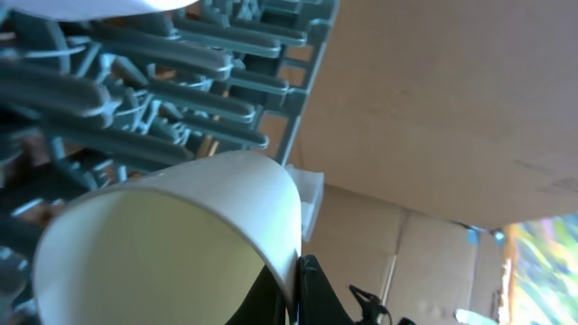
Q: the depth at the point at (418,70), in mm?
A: 494 mm
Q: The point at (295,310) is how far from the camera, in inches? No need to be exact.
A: 3 in
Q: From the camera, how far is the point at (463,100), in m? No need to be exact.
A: 0.52 m
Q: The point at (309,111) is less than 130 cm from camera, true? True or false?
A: True
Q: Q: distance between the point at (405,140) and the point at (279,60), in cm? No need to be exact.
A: 50 cm
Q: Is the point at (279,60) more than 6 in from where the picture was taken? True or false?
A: True
